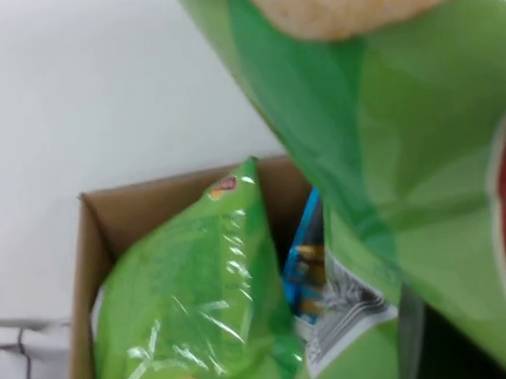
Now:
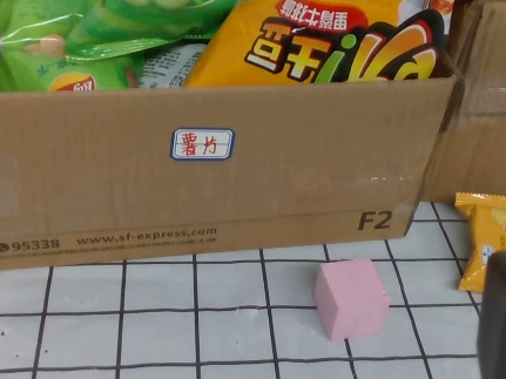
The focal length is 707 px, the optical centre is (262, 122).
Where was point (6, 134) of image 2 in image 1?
out of view
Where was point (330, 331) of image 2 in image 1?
out of view
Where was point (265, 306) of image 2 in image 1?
out of view
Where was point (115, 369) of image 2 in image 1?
out of view
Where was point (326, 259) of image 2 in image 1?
out of view
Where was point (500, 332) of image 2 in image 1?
on the gripper
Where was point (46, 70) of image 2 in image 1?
out of view
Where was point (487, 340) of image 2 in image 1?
on the gripper
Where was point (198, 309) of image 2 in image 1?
out of view
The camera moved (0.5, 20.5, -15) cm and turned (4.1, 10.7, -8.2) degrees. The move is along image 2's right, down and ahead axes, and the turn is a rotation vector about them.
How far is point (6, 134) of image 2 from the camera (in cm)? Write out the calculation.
Same point in image 1: out of view, so can't triangulate
Estimated depth ≈ 40.9 cm
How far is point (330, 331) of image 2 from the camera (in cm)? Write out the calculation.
Same point in image 1: out of view, so can't triangulate
Estimated depth ≈ 48.4 cm
